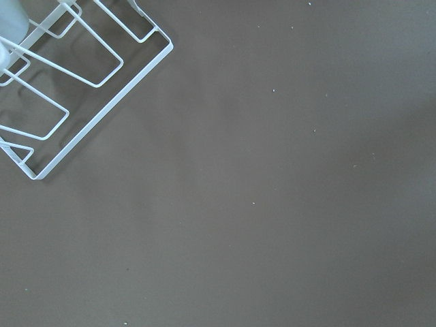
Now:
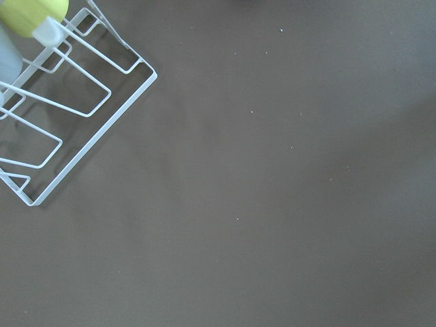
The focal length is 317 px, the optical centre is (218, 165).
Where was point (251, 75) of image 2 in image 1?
[275, 51]
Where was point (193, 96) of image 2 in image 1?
[211, 70]
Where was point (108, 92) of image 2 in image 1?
[120, 62]
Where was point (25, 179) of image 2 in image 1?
[28, 151]
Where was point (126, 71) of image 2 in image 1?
[140, 39]
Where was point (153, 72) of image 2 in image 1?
[169, 43]
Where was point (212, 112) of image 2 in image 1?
[231, 88]
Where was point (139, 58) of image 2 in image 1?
[155, 26]
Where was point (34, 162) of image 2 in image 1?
[38, 133]
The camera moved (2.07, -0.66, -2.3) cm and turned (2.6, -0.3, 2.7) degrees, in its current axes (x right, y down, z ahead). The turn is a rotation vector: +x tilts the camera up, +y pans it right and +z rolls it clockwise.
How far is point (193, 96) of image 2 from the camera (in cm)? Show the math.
Same point in image 1: (211, 70)
Lens distortion: small
Corrected for the turn = (211, 70) rotated by (-2.6, 0.3, -2.7) degrees = (209, 86)
Disparity in x = 209 - 193 = 16 px
Pixels from centre = 209 - 218 = -9 px
Depth = (focal length * move right - pixels from centre * move ahead) / disparity = (317 * 2.07 - (-9) * (-2.3)) / 16 = (656.19 - 20.7) / 16 = 635.49 / 16 = 39.7 cm
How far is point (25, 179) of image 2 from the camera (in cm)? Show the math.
Same point in image 1: (28, 151)
Lens distortion: small
Corrected for the turn = (28, 151) rotated by (-2.6, 0.3, -2.7) degrees = (30, 174)
Disparity in x = 30 - 25 = 5 px, too small to triangulate
Depth by eye ~ 40.4 cm
